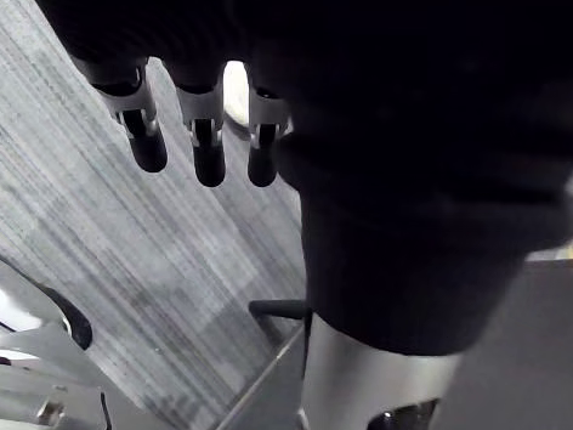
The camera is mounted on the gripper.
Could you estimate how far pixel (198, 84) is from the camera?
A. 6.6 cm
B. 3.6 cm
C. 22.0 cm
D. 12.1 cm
D.
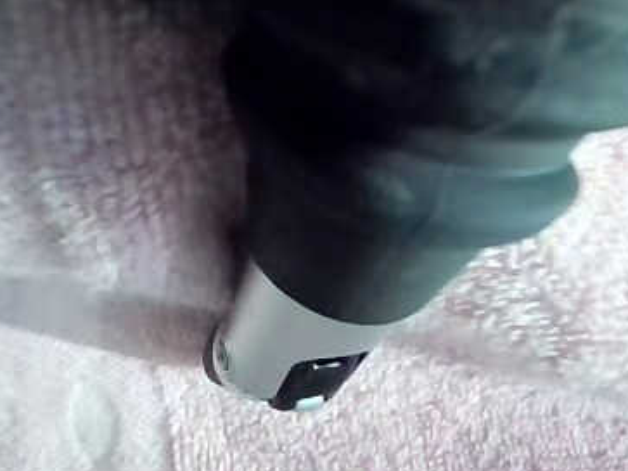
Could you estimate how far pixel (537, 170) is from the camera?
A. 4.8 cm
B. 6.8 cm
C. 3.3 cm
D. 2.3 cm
B.
